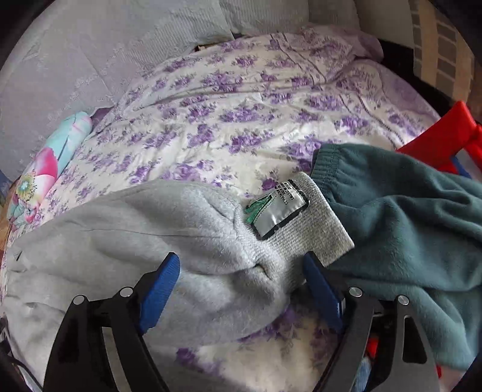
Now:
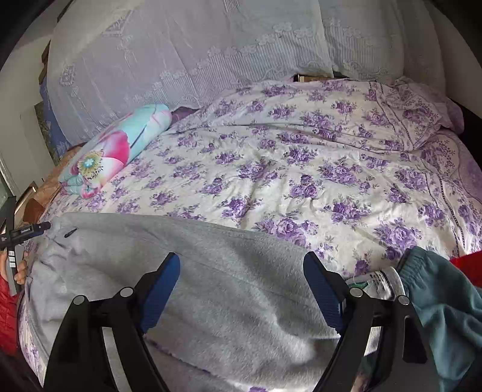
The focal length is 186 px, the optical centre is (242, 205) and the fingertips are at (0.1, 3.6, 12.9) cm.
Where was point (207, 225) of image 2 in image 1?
[111, 194]
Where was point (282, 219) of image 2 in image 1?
[177, 166]
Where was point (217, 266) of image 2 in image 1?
[120, 226]
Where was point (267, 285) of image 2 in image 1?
[164, 229]
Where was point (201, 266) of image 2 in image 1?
[109, 232]
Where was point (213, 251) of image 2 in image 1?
[115, 214]
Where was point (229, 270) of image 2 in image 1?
[129, 227]
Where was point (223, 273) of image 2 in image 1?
[126, 231]
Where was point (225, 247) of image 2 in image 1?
[124, 207]
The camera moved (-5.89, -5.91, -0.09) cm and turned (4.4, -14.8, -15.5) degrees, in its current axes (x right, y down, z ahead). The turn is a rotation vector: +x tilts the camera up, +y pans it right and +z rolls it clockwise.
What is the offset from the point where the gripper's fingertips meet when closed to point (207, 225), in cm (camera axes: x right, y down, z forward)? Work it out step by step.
Match in image 1: (111, 194)
Lens distortion: too large to triangulate
Estimated depth: about 23.8 cm
Right of the camera = (x - centre x) * depth / focal length = (207 - 242) * 23.8 / 186 = -4.5 cm
Down from the camera = (y - centre y) * depth / focal length = (225 - 205) * 23.8 / 186 = 2.6 cm
Offset = (right, down, depth) - fingertips = (-4.5, 2.6, 23.8) - (0.1, 3.6, 12.9) = (-4.6, -1.0, 10.9) cm
Between the fingers? no
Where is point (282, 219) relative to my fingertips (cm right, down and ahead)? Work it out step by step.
Match in image 1: (177, 166)
Lens distortion: small
Without the rotation = (177, 166) rotated by (-4.4, 14.8, 15.5) degrees = (237, 173)
Disparity in y = 173 - 219 = -46 px
Pixels from centre = 173 - 205 = -32 px
Depth = (focal length * move down - pixels from centre * move ahead) / disparity = (186 * (-5.91) - (-32) * (-0.09)) / (-46) = (-1099.26 - 2.88) / (-46) = -1102.14 / (-46) = 24.0 cm
Right of the camera = (x - centre x) * depth / focal length = (282 - 242) * 24.0 / 186 = 5.2 cm
Down from the camera = (y - centre y) * depth / focal length = (219 - 205) * 24.0 / 186 = 1.8 cm
Offset = (right, down, depth) - fingertips = (5.2, 1.8, 24.0) - (0.1, 3.6, 12.9) = (5.1, -1.8, 11.1) cm
Between the fingers? no
